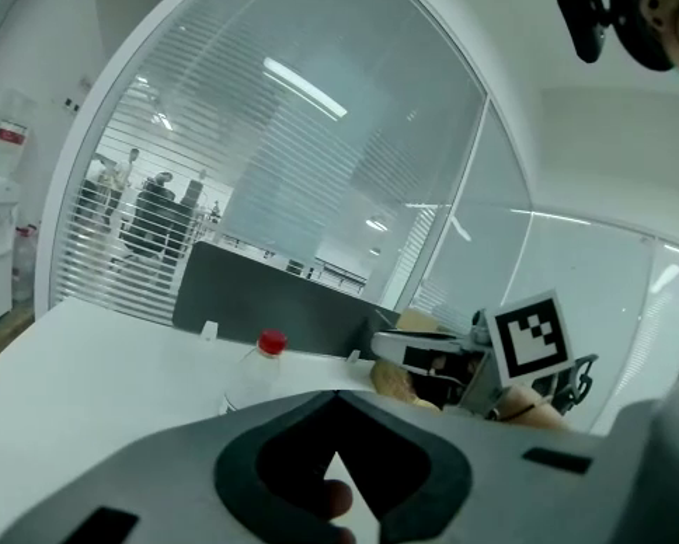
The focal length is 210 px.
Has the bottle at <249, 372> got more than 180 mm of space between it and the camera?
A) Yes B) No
A)
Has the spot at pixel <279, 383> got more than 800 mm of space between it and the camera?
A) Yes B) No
B)
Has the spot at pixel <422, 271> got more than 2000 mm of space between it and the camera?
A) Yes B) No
B)
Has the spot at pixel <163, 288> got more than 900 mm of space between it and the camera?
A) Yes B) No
B)
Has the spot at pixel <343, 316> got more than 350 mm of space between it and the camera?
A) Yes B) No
A)
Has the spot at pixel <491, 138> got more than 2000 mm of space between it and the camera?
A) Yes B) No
B)
